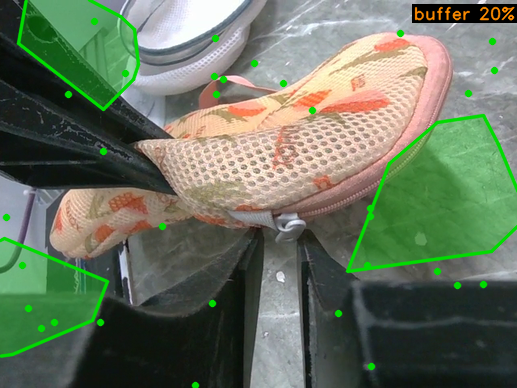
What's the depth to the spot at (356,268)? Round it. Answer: 8 inches.
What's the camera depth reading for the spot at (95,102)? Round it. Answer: 6 inches.
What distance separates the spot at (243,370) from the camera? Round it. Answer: 3 inches.
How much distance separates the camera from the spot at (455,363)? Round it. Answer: 1 inch.
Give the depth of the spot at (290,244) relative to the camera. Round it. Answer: 10 inches.
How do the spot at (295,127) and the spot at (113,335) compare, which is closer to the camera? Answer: The spot at (113,335).
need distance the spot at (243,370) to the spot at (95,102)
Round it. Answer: 5 inches.
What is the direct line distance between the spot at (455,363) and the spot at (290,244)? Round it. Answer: 9 inches.
